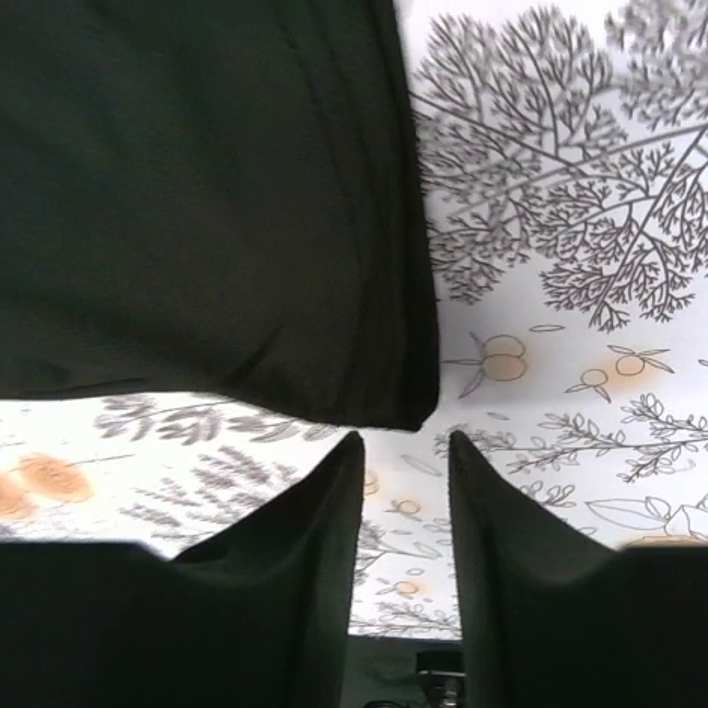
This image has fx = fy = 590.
- The black cloth at [177, 202], left or right of the fingertips, and how much?
(A) 0.050 m right
(B) 0.050 m left
- B
- How far ahead of your fingertips is the black cloth at [177, 202], counting only the way the gripper faces?
(A) 0.029 m
(B) 0.018 m
(C) 0.047 m
(D) 0.011 m
- A
